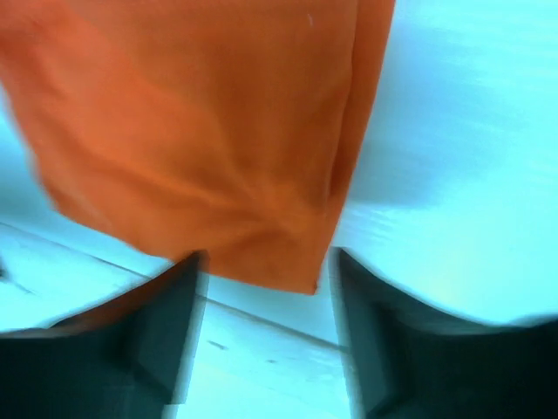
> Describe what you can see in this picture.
A piece of orange fabric, which looks folded, lies on a pale, bluish-white surface with thin dark lines running across it. Two dark, blurry gripper fingers come in from the bottom corners. The view is rather soft and out of focus.
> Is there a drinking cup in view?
No, there isn't one.
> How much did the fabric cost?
The photo can't tell me that.
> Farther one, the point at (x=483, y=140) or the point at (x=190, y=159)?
the point at (x=190, y=159)
